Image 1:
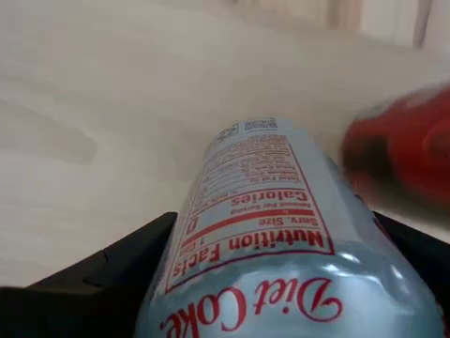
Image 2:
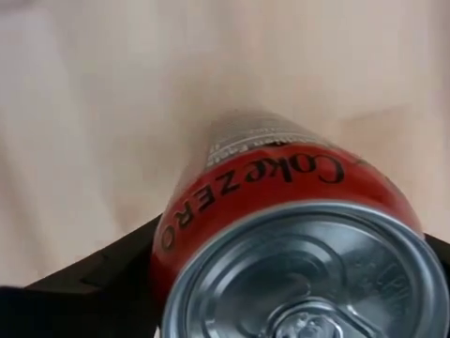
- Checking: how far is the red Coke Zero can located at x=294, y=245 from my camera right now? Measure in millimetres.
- Depth: 63 mm.
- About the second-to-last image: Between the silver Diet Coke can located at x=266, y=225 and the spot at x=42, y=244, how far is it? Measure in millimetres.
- That's roughly 166 mm.
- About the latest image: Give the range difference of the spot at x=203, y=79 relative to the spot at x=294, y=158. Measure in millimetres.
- 96 mm more distance.
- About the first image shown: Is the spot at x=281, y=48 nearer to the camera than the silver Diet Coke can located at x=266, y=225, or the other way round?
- The silver Diet Coke can located at x=266, y=225 is closer to the camera.
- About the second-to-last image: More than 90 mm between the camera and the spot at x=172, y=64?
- Yep
